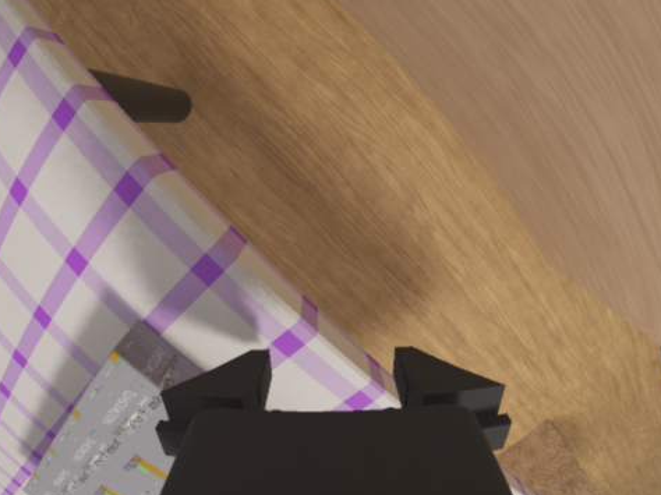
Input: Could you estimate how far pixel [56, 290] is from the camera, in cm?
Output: About 16.5 cm
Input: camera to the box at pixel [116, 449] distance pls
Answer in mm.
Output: About 162 mm
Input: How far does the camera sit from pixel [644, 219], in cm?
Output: About 38.5 cm
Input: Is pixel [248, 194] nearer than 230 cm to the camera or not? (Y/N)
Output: Y
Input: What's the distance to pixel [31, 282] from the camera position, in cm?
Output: About 16.3 cm
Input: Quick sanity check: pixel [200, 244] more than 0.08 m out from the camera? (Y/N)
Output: Y
